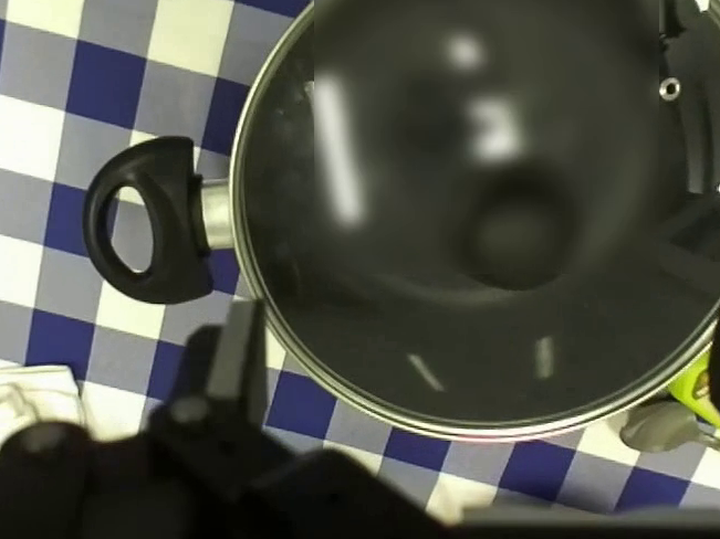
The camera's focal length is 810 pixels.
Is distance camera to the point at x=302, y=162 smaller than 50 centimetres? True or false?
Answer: True
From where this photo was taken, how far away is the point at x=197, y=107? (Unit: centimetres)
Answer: Its depth is about 46.4 centimetres.
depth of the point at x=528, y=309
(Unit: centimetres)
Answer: I'd estimate 42.3 centimetres.
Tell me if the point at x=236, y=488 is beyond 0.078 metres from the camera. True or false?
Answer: True
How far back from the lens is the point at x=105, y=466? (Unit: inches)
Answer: Somewhere near 4.2 inches.
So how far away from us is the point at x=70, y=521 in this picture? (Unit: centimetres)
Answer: The camera is 9.2 centimetres from the point at x=70, y=521.
